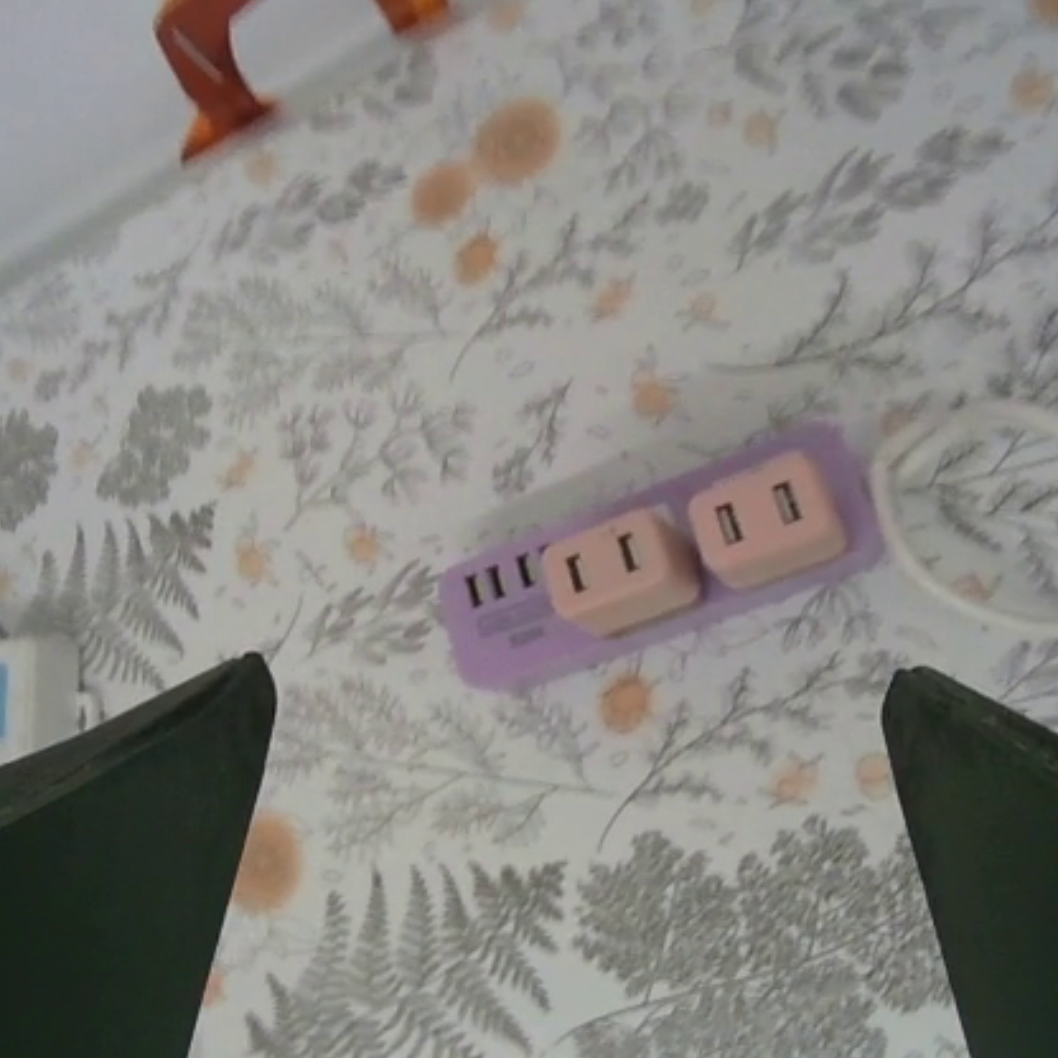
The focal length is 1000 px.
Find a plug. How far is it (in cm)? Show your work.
Position in the image: (769, 522)
Endpoints: (699, 553), (829, 496)
Size in the image = sqrt((829 - 699)^2 + (553 - 496)^2) = 142 px
Physical size ≈ 4.1 cm
Distance from the camera = focal length * physical size / size in the image = 1000 * 4.1 / 142 = 28.9 cm
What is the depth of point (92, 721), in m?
0.464
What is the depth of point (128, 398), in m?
0.491
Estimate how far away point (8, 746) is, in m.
0.441
